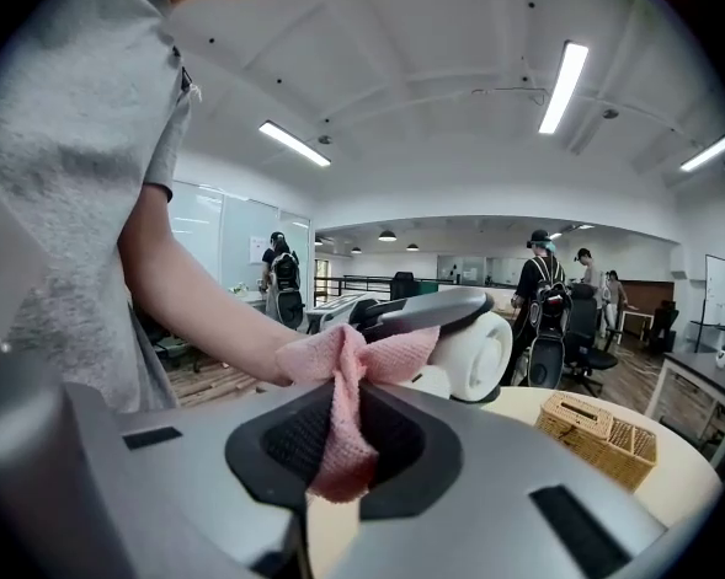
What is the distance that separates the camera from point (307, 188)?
3942 mm

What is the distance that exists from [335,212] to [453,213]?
2527mm

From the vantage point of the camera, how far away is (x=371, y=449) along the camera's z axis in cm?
8.1

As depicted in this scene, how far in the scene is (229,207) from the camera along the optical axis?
252.6 centimetres

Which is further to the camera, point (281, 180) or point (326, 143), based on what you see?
point (281, 180)

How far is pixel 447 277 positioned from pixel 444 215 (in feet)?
5.45

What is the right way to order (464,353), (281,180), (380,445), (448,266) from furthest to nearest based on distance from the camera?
(448,266), (281,180), (464,353), (380,445)

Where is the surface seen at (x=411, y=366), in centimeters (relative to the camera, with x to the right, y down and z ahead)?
(2.9, 4.5, 10.1)

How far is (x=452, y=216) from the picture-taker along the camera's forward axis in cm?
306.0

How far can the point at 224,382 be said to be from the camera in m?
1.53

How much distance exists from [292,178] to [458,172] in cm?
333.5

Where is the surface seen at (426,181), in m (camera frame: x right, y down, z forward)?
(1.209, -2.014, 3.101)

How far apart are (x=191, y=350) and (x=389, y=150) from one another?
15.877 feet

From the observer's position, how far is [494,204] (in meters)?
2.67

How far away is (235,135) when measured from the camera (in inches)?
82.84

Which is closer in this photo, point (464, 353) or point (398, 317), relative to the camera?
point (464, 353)

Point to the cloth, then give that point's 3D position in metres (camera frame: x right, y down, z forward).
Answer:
(348, 381), at (-0.007, 0.051, 0.096)

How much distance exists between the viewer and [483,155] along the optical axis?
2.52 m
